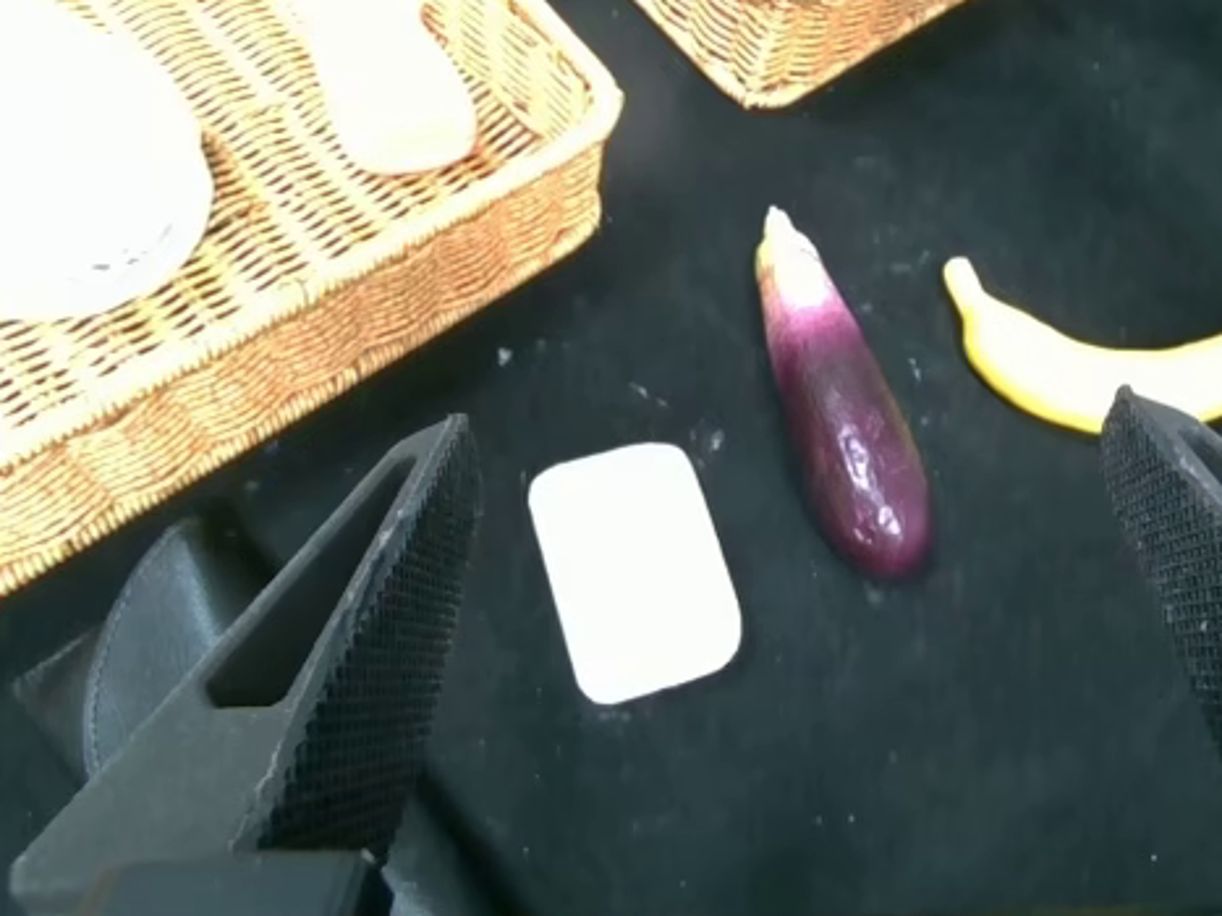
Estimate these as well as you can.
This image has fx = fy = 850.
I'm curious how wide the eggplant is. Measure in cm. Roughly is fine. 4 centimetres
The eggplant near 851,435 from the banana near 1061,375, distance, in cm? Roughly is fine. 11 centimetres
